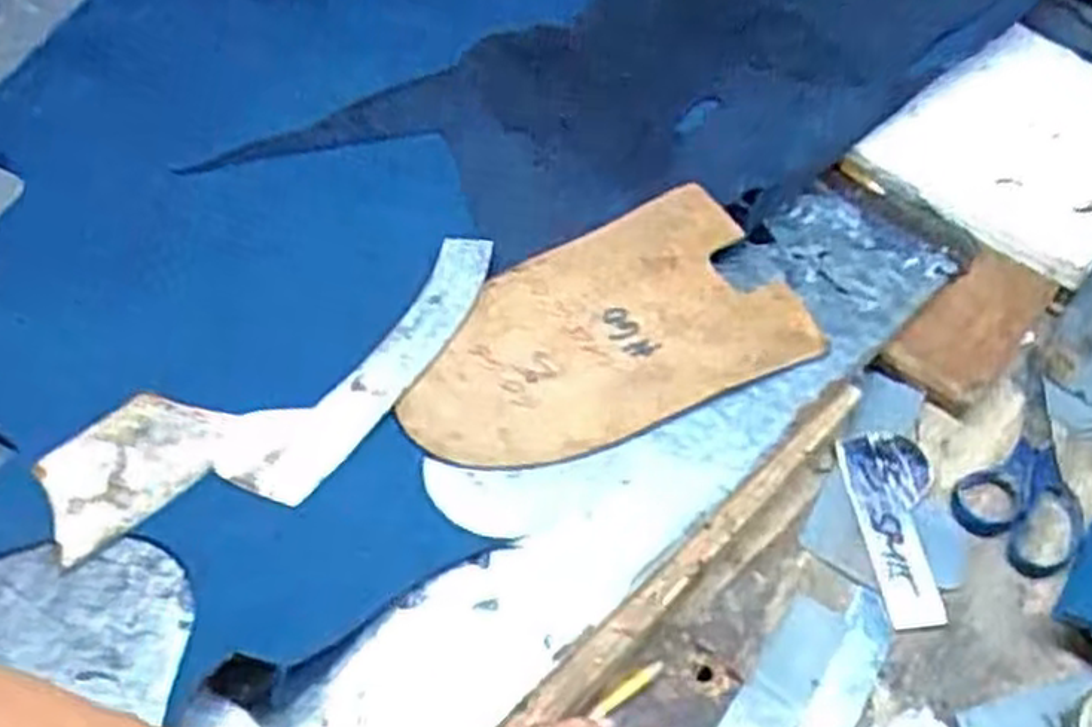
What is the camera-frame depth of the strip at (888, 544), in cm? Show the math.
Edge pixels: (875, 433), (918, 630)
True size across the view: about 11.6 cm
Apparent size = sqrt((918 - 875)^2 + (630 - 433)^2) = 202 px
Focal length: about 1040 px
Distance from the camera = focal length * true size / apparent size = 1040 * 11.6 / 202 = 59.7 cm
